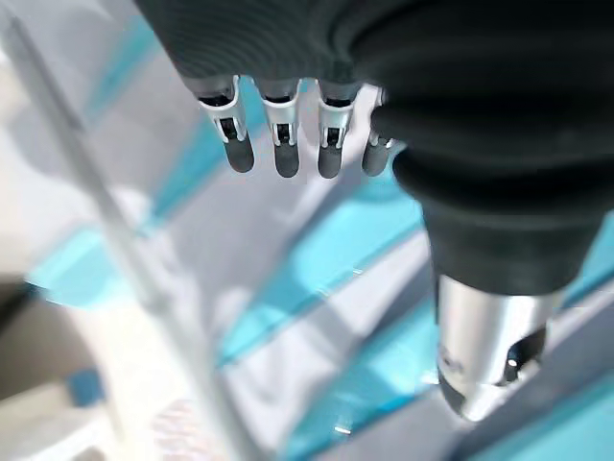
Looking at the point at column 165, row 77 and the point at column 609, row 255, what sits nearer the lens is the point at column 609, row 255.
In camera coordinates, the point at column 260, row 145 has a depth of 0.16 metres.
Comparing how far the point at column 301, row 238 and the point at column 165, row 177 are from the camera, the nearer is the point at column 301, row 238.
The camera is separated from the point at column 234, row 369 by 0.17 metres.
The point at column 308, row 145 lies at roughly 0.15 metres from the camera.
